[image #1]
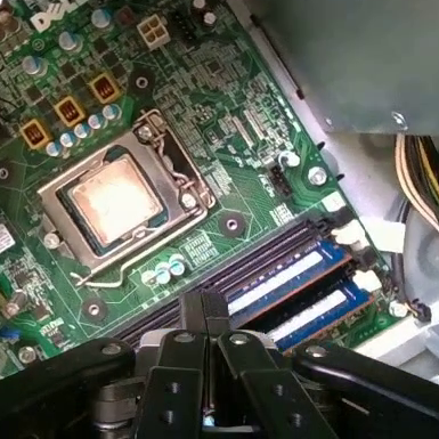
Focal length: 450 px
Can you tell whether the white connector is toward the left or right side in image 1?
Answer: left
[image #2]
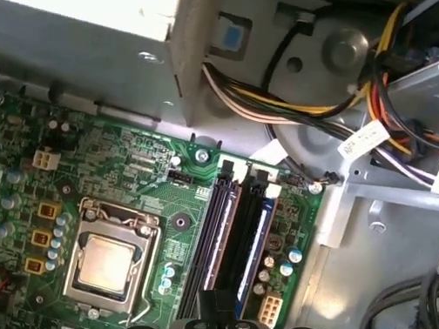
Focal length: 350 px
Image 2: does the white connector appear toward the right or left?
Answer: left
